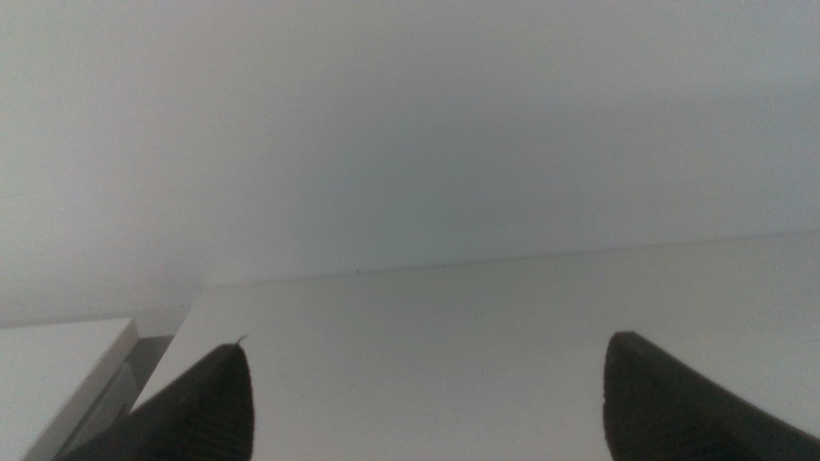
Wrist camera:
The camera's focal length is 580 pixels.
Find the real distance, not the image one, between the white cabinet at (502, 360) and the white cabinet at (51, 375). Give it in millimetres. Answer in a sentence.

Measured point to point, the white cabinet at (502, 360) and the white cabinet at (51, 375) are 395 millimeters apart.

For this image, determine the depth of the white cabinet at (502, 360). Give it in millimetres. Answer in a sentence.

The distance between the lens and the white cabinet at (502, 360) is 484 millimeters.

